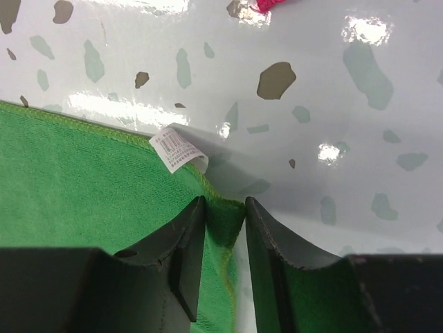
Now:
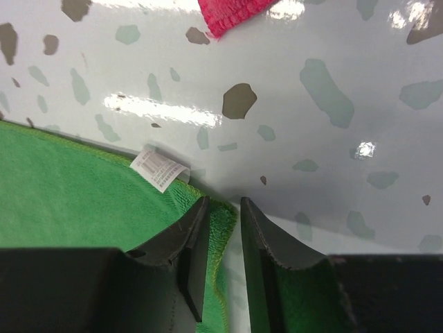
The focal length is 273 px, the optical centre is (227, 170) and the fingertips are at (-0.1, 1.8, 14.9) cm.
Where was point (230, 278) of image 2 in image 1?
[242, 269]
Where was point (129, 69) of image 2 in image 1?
[156, 43]
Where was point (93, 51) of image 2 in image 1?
[114, 22]
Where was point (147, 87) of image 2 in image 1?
[175, 64]
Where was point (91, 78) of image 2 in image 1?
[108, 51]
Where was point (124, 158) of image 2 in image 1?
[142, 138]
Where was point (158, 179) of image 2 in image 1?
[172, 158]
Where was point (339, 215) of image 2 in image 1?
[365, 197]
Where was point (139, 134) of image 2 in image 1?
[159, 114]
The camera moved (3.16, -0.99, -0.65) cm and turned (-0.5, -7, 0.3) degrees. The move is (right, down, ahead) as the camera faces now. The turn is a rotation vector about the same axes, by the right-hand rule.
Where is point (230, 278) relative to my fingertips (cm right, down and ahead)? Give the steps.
Match in image 1: (242, 269)
Lens distortion: small
Without the rotation = (242, 269) rotated by (0.5, 7, -0.3) degrees = (276, 268)
Shift in x = 276 − 230 = 46 px
Pixels from centre = 276 − 227 = 49 px
Depth = (focal length × move right − pixels from centre × move ahead) ÷ shift = (273 × 3.16 − 49 × (-0.65)) ÷ 46 = (862.68 − (-31.85)) ÷ 46 = 894.53 ÷ 46 = 19.4 cm
Right of the camera = (x − centre x) × depth ÷ focal length = (230 − 227) × 19.4 ÷ 273 = 0.2 cm
Down from the camera = (y − centre y) × depth ÷ focal length = (278 − 170) × 19.4 ÷ 273 = 7.7 cm
From the fingertips = (right, down, depth) − fingertips = (0.2, 7.7, 19.4) − (-0.1, 1.8, 14.9) = (0.3, 5.9, 4.5) cm
Between the fingers? no
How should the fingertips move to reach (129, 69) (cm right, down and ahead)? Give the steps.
Match in image 1: (156, 43)
Lens distortion: small
Without the rotation = (156, 43) rotated by (0.5, 7, -0.3) degrees = (190, 43)
Shift in x = 190 − 129 = 61 px
Pixels from centre = 190 − 227 = -37 px
Depth = (focal length × move right − pixels from centre × move ahead) ÷ shift = (273 × 3.16 − (-37) × (-0.65)) ÷ 61 = (862.68 − 24.05) ÷ 61 = 838.63 ÷ 61 = 13.7 cm
Right of the camera = (x − centre x) × depth ÷ focal length = (129 − 227) × 13.7 ÷ 273 = -4.9 cm
Down from the camera = (y − centre y) × depth ÷ focal length = (69 − 170) × 13.7 ÷ 273 = -5.1 cm
From the fingertips = (right, down, depth) − fingertips = (-4.9, -5.1, 13.7) − (-0.1, 1.8, 14.9) = (-4.8, -6.9, -1.2) cm
Between the fingers? no
